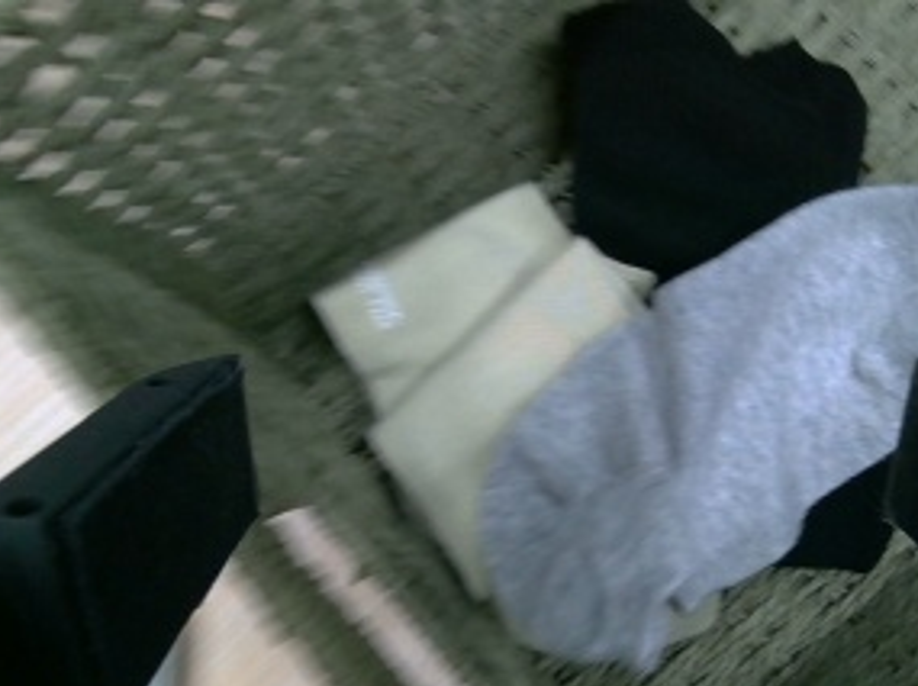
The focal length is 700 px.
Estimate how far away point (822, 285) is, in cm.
18.0
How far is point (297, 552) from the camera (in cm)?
12.5
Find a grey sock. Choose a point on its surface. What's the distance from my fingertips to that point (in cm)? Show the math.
Where the fingertips would meet: at (590, 399), depth: about 11.2 cm
Grey sock: at (726, 407), depth: about 17.6 cm
Forward = object depth - fingertip depth = 17.6 - 11.2 = 6.4 cm
Right of the fingertips: about 4.0 cm
Down from the fingertips: about 0.3 cm
Total distance = sqrt(forward^2 + right^2 + down^2) = sqrt(6.4^2 + 4.0^2 + 0.3^2) = 7.6 cm
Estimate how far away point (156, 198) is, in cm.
17.4
